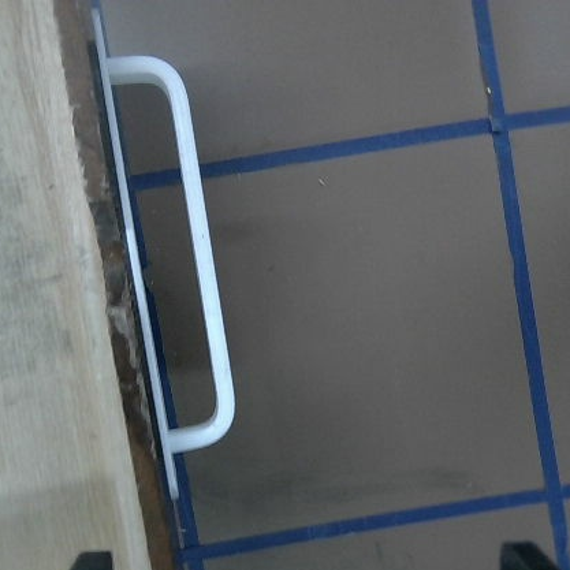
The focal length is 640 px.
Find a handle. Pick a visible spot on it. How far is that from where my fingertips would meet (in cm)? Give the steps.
Where the fingertips would meet: at (303, 558), depth ≈ 16.0 cm
Handle: at (118, 69), depth ≈ 25.9 cm
Forward = object depth − fingertip depth = 25.9 − 16.0 = 9.9 cm
Right of the fingertips ≈ -6.8 cm
Down from the fingertips ≈ -16.5 cm
Total distance = √(forward² + right² + down²) = √(9.9² + (-6.8)² + (-16.5)²) = 20.4 cm
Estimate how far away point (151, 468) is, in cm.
23.5
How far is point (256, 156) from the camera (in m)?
0.399
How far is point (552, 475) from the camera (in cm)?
41.1
